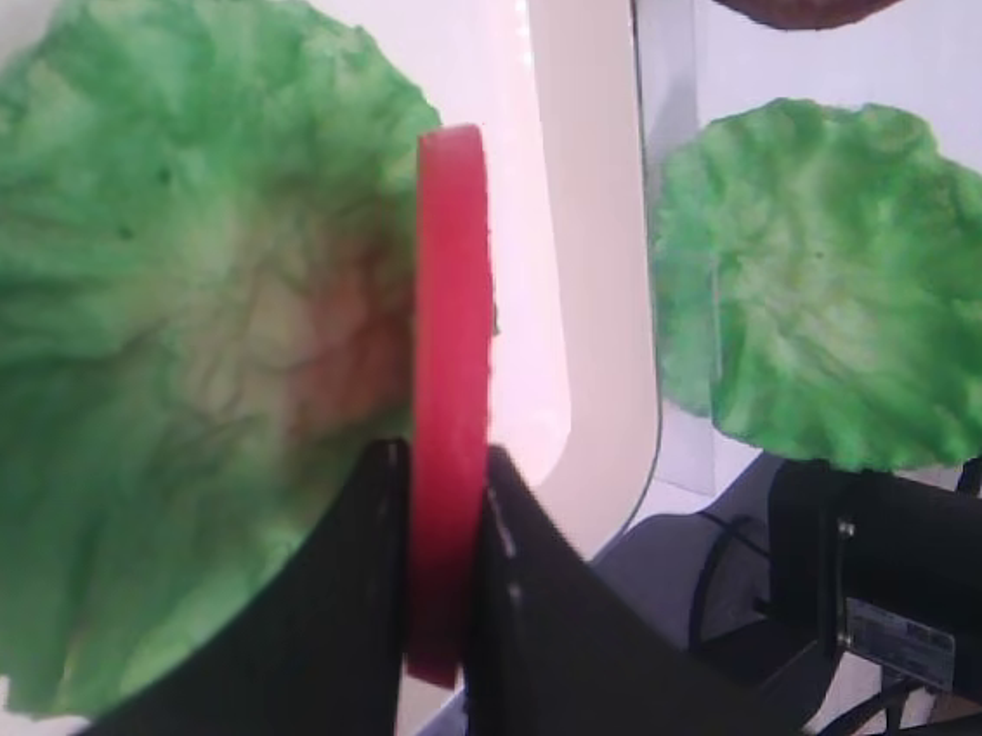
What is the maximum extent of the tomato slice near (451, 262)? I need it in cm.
About 6.6 cm
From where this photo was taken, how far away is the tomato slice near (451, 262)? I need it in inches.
About 3.6 in
